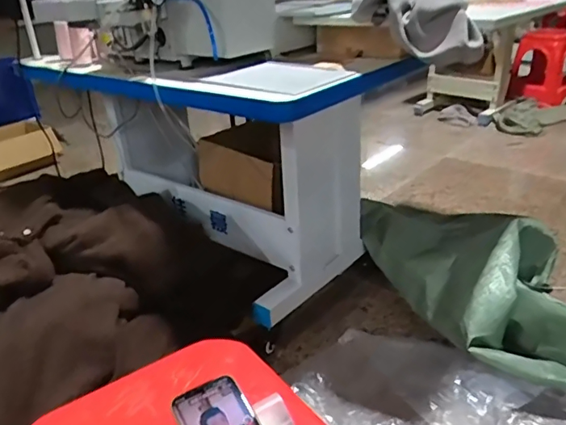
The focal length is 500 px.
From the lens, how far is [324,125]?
1.284 metres

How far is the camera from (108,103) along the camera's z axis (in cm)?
174.5

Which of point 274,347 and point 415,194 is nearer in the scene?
point 274,347

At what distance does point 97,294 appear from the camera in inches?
41.20

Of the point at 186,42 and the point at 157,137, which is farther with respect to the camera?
the point at 157,137

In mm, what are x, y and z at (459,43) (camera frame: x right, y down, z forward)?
(357, -341, 1015)

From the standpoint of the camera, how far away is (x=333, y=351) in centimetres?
141.6

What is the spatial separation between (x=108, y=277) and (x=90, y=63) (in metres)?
0.688

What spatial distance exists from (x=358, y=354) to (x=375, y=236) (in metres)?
0.363

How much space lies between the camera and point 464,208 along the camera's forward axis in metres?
2.246

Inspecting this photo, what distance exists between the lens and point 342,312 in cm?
153.9

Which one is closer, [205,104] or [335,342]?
[205,104]

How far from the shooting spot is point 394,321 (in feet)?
4.811

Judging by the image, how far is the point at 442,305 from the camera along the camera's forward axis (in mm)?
1239

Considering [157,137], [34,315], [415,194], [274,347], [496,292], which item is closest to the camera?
[34,315]

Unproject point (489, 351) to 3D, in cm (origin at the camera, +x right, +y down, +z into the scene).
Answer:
(48.7, 32.6, 118.6)

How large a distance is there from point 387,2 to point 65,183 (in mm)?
1001

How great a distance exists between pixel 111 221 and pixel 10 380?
37.3cm

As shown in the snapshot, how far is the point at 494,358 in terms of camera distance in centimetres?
119.1

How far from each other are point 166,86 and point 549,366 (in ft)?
3.568

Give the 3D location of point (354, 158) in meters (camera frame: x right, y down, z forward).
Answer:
(0.210, -0.159, 1.487)

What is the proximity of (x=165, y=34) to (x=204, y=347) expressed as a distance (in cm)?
89.6

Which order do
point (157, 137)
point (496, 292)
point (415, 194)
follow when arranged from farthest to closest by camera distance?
1. point (415, 194)
2. point (157, 137)
3. point (496, 292)
